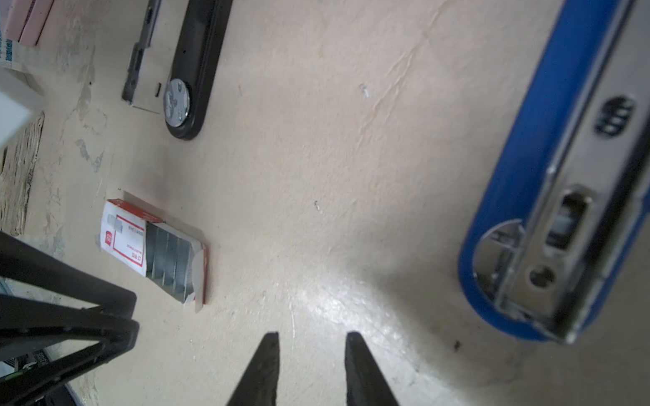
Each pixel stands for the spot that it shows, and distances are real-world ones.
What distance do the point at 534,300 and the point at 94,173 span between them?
348mm

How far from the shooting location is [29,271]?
0.426ft

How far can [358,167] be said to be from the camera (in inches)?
4.89

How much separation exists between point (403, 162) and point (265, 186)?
75 mm

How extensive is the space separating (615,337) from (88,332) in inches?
7.77

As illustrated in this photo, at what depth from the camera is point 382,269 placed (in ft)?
0.396

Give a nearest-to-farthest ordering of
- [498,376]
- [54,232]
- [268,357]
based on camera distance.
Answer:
1. [268,357]
2. [498,376]
3. [54,232]

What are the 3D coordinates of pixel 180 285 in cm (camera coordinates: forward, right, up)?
(18.4, -9.6, -5.1)

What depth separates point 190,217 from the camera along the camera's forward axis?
0.620 feet

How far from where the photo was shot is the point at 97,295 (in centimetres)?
15.0

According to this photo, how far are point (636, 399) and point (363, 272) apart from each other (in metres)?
0.084

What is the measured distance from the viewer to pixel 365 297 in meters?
0.125

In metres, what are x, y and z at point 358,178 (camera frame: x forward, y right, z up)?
(0.124, 0.014, 0.010)

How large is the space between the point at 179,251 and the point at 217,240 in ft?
0.101

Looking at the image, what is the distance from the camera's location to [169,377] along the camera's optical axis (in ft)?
0.684

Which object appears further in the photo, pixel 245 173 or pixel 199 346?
pixel 199 346

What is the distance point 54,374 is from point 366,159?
0.167 metres

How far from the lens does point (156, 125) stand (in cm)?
20.7

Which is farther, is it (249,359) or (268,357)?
(249,359)

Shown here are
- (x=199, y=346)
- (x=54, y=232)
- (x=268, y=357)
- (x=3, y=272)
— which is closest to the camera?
(x=268, y=357)

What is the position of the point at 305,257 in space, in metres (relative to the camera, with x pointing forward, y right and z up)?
(0.141, -0.010, -0.025)

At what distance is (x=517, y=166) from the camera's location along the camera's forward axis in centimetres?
8.9

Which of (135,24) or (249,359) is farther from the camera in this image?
(135,24)
